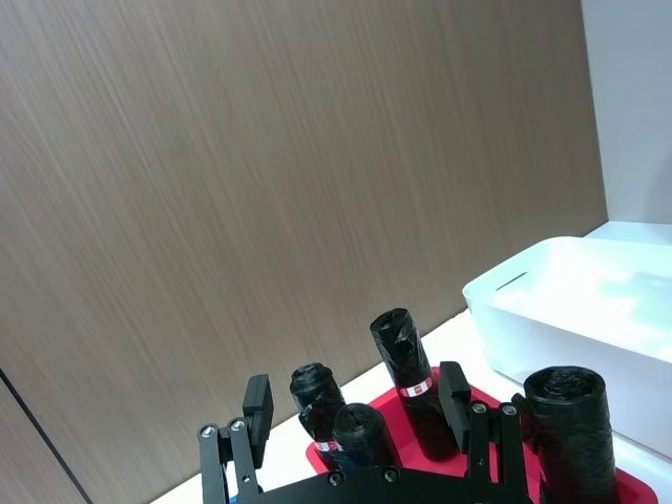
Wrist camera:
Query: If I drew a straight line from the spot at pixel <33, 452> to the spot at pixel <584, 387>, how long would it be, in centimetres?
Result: approx 54.5 cm
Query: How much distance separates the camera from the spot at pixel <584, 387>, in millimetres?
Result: Roughly 261 mm from the viewpoint.
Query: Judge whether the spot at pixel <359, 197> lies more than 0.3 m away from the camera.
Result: yes
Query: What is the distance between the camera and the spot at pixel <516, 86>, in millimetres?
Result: Close to 700 mm.
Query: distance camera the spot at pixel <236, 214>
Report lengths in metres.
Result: That's 0.521 m.
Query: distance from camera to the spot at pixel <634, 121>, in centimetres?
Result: The spot at pixel <634, 121> sits about 73.3 cm away.
